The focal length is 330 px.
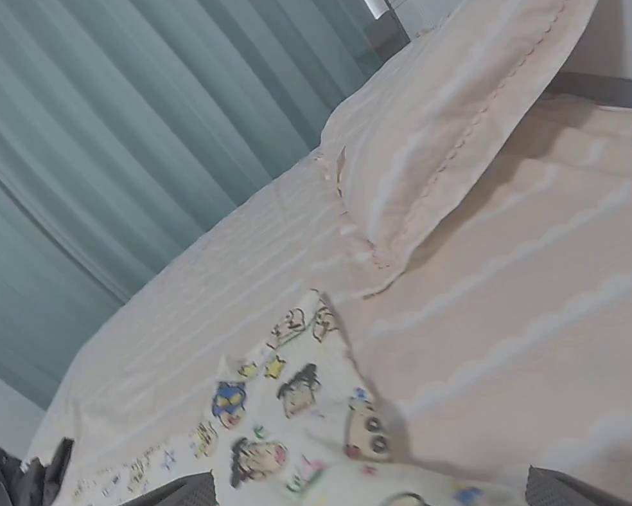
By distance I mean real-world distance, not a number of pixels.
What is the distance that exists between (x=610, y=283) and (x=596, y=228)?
60mm

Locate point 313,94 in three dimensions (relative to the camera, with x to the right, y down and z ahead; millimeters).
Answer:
(-20, -662, 1364)

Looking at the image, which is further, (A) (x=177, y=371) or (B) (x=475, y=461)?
(A) (x=177, y=371)

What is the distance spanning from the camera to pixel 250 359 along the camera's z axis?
1.192ft

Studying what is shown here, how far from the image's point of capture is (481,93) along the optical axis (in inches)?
11.56

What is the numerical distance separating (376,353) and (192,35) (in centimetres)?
145.4

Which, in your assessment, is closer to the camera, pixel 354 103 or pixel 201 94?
pixel 354 103

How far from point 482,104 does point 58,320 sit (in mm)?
2251

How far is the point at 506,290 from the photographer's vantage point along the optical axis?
8.64 inches

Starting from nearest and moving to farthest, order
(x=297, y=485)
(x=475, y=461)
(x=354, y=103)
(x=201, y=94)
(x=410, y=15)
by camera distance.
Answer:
(x=475, y=461), (x=297, y=485), (x=354, y=103), (x=410, y=15), (x=201, y=94)

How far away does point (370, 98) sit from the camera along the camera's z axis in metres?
0.619

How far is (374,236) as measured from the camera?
1.143 ft

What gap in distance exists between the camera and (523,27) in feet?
0.865

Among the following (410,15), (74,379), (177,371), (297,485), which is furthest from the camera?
(74,379)

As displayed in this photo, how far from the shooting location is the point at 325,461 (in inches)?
6.86

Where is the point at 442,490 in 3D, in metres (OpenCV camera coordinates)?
(0.059, 0.112, 0.125)

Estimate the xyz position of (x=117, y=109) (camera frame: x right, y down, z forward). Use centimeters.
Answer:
(-84.5, -62.5, 129.8)

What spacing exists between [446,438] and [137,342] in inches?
32.31

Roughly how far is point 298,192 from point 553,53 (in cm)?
58.7

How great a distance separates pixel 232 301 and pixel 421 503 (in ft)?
1.458

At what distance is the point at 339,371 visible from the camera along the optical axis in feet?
0.842

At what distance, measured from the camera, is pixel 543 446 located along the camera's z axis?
126 mm

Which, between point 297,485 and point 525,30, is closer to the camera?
point 297,485
